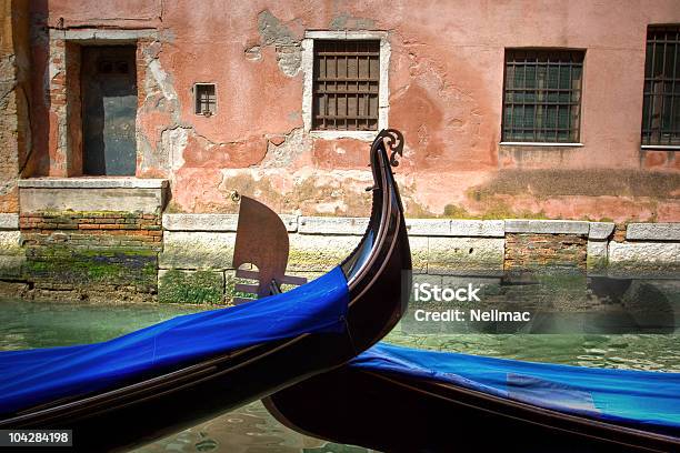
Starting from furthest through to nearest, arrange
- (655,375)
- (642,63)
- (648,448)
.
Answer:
1. (642,63)
2. (655,375)
3. (648,448)

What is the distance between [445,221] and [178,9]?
10.7ft

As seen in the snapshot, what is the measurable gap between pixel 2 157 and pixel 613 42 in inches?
232

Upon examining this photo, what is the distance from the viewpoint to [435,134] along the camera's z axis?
611 centimetres

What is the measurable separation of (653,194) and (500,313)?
185cm

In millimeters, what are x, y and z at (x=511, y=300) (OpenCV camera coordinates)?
(1604, 691, 5992)

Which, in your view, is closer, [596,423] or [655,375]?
[596,423]

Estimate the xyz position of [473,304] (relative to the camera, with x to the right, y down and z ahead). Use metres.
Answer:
(1.26, 0.74, 6.04)

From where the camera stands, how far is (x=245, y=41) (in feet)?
20.1

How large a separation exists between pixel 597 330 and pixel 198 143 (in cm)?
409

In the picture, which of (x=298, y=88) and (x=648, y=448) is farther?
(x=298, y=88)

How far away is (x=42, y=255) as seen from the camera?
20.3 feet

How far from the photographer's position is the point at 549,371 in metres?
2.94

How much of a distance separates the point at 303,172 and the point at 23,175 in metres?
2.72

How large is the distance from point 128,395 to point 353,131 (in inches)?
166

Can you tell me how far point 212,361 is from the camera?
7.86ft

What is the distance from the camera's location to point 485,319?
598 centimetres

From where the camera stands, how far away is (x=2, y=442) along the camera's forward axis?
222 centimetres

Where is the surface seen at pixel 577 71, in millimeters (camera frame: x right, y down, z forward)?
(2266, -1481, 6125)

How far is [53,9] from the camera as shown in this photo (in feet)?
20.4

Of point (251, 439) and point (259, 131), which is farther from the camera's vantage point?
point (259, 131)

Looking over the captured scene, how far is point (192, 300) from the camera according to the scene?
615cm

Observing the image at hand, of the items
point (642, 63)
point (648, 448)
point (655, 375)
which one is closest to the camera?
point (648, 448)
